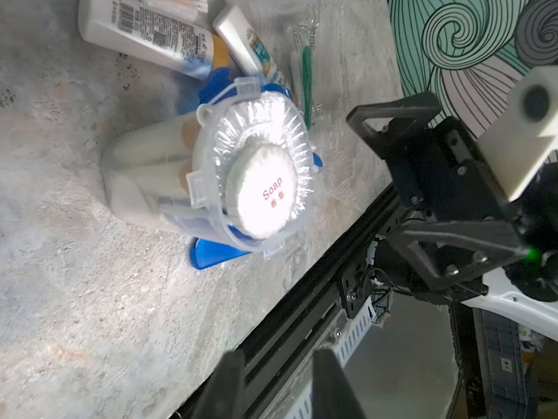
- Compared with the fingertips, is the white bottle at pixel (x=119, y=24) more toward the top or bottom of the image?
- Top.
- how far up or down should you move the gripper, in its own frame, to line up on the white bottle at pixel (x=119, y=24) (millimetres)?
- Up: 64 millimetres.
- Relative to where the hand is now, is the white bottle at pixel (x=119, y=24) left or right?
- Left.
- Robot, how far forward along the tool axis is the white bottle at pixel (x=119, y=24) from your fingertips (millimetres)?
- 192 millimetres.
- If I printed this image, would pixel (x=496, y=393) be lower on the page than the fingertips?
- Yes.
